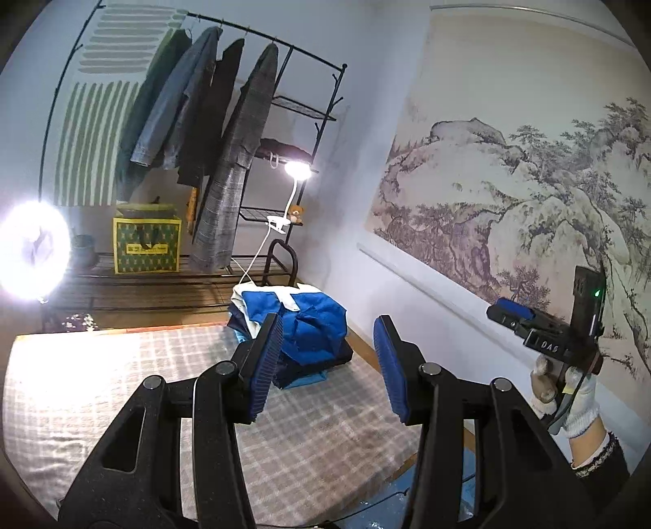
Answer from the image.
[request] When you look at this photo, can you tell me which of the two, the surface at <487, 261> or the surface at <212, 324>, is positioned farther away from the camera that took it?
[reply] surface at <487, 261>
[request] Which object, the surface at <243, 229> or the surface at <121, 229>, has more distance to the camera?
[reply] surface at <243, 229>
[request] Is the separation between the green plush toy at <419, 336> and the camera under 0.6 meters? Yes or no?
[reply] no green plush toy in view
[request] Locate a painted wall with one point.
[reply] <508, 195>
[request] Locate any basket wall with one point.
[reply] no basket wall in view
